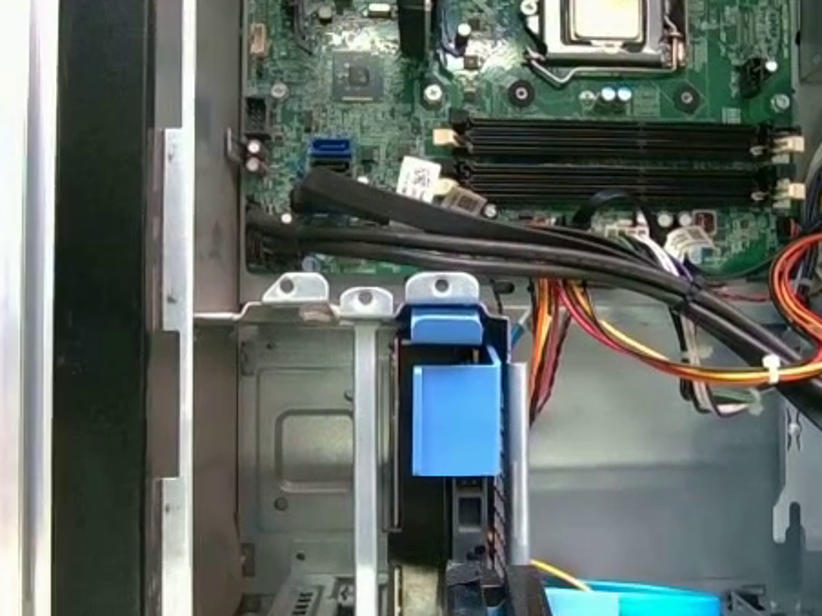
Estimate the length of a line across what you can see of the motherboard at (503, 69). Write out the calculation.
Actual size ≈ 24.4 cm
Opposite edges: (246, 69), (790, 69)
Size in pixels = 790 − 246 = 544 px
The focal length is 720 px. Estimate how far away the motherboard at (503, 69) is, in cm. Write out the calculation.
Distance = focal length × actual size ÷ size in pixels = 720 × 24.4 ÷ 544 = 32.3 cm
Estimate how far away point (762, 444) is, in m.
0.336
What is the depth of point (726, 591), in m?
0.331
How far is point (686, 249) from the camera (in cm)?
30.9
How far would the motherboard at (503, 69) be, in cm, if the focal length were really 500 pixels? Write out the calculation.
Distance = focal length × actual size ÷ size in pixels = 500 × 24.4 ÷ 544 = 22.4 cm
